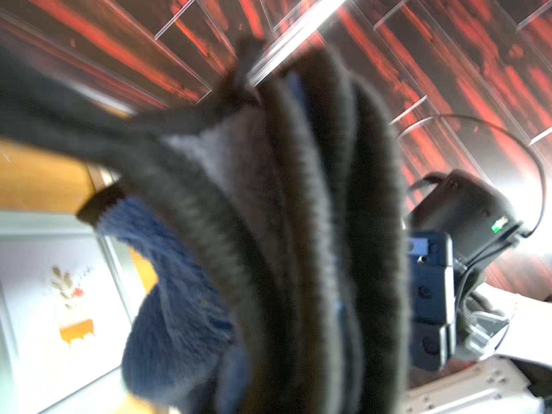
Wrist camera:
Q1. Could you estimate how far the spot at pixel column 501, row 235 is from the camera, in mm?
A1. The distance from the camera to the spot at pixel column 501, row 235 is 168 mm.

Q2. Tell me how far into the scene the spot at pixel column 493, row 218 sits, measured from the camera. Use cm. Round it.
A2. From the lens, the spot at pixel column 493, row 218 is about 17 cm away.

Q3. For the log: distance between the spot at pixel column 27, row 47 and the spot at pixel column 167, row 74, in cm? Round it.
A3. Going straight from the spot at pixel column 27, row 47 to the spot at pixel column 167, row 74 covers 24 cm.

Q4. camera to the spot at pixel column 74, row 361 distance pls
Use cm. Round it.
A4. Seen from the camera, the spot at pixel column 74, row 361 lies at a depth of 21 cm.

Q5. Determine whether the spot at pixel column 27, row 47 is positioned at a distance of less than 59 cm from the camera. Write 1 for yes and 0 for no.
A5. 1

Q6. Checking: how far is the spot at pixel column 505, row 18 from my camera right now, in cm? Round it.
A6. Looking through the camera, the spot at pixel column 505, row 18 is about 57 cm away.

